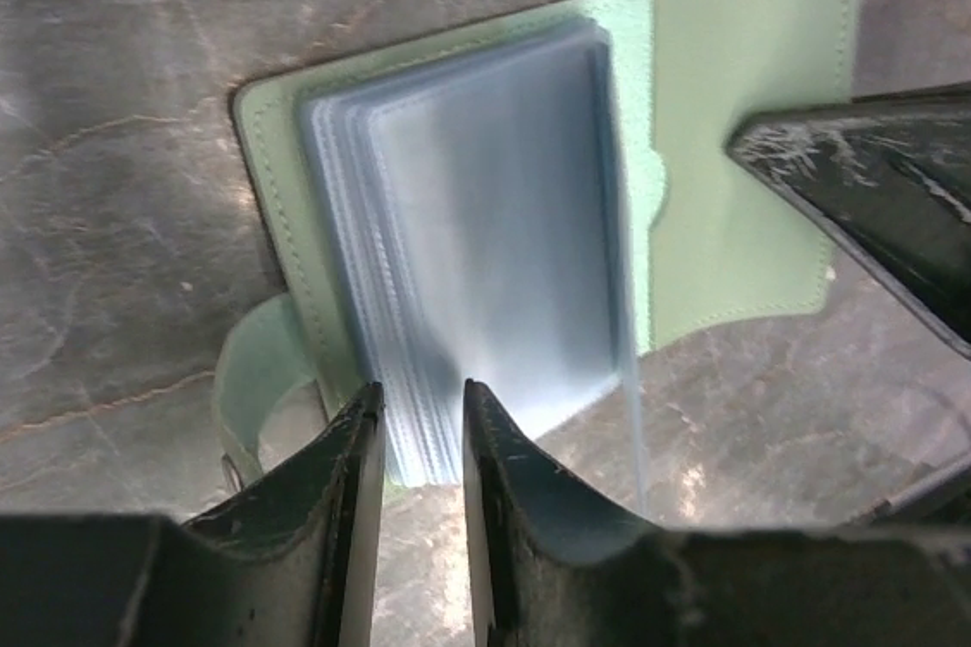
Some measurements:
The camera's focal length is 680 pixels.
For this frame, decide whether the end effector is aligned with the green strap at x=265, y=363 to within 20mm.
nope
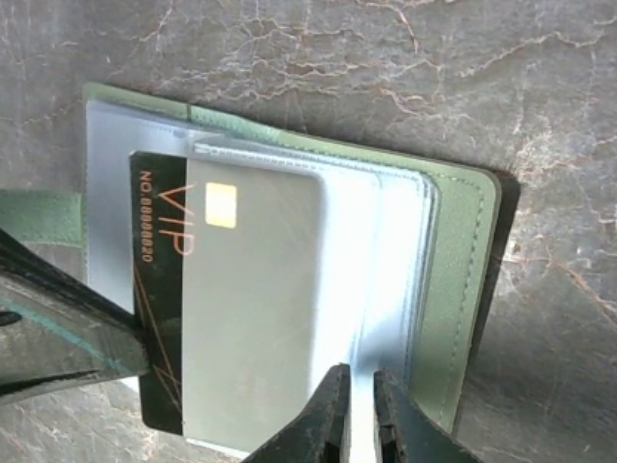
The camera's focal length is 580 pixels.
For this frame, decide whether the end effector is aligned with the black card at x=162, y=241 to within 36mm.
nope
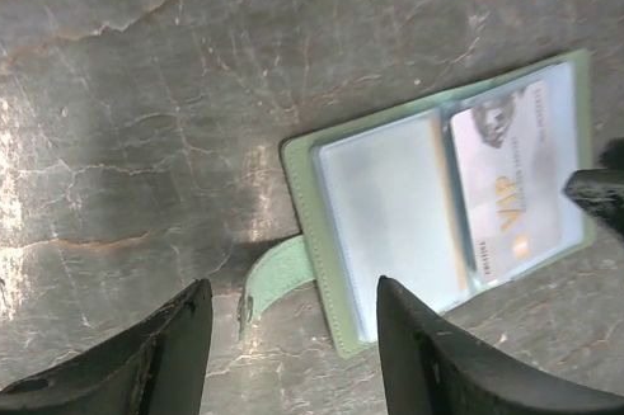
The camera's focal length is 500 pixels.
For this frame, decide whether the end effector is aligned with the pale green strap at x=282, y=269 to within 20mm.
nope
